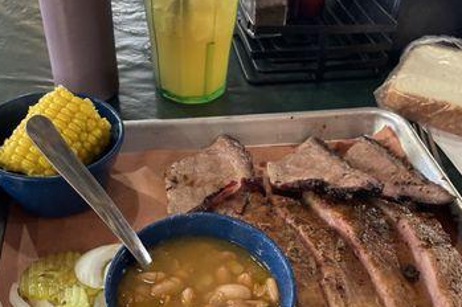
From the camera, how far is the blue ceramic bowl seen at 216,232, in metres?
Approximately 0.451 m
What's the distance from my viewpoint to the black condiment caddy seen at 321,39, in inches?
Approximately 25.2 in
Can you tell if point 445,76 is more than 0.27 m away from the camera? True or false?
True
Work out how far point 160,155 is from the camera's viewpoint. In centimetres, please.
Approximately 56.8 cm
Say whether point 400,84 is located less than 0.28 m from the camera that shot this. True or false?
False
